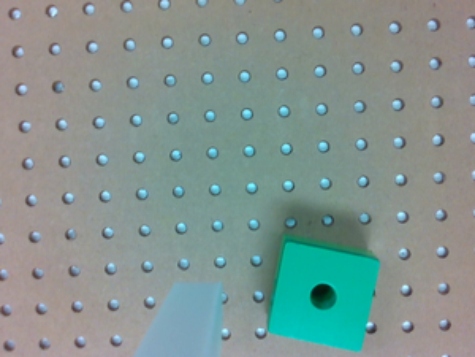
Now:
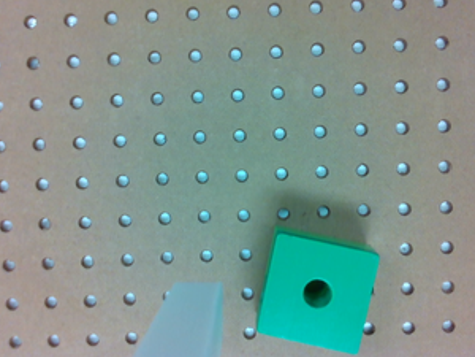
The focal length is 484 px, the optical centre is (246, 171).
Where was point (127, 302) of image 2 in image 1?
[147, 305]
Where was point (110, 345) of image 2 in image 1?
[132, 345]
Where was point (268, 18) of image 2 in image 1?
[274, 43]
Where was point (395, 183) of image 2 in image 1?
[393, 193]
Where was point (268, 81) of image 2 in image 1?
[275, 101]
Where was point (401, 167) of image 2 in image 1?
[399, 178]
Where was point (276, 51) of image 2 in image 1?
[282, 73]
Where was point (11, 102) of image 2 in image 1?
[38, 123]
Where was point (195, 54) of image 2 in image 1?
[207, 77]
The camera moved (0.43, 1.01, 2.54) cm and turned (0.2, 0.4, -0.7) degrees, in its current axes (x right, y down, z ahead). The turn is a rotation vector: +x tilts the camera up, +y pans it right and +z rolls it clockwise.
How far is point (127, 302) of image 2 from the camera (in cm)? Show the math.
In image 1: (147, 305)
Lens distortion: small
Corrected for the turn = (147, 305) rotated by (-0.2, -0.4, 0.7) degrees = (142, 306)
Disparity in x = 142 - 127 = 15 px
Pixels from centre = 142 - 246 = -104 px
Depth = (focal length * move right - pixels from centre * move ahead) / disparity = (484 * 0.43 - (-104) * 2.54) / 15 = (208.12 - (-264.16)) / 15 = 472.28 / 15 = 31.5 cm
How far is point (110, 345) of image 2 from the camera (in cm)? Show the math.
In image 1: (132, 345)
Lens distortion: small
Corrected for the turn = (132, 345) rotated by (-0.2, -0.4, 0.7) degrees = (126, 346)
Disparity in x = 126 - 110 = 16 px
Pixels from centre = 126 - 246 = -120 px
Depth = (focal length * move right - pixels from centre * move ahead) / disparity = (484 * 0.43 - (-120) * 2.54) / 16 = (208.12 - (-304.8)) / 16 = 512.92 / 16 = 32.1 cm
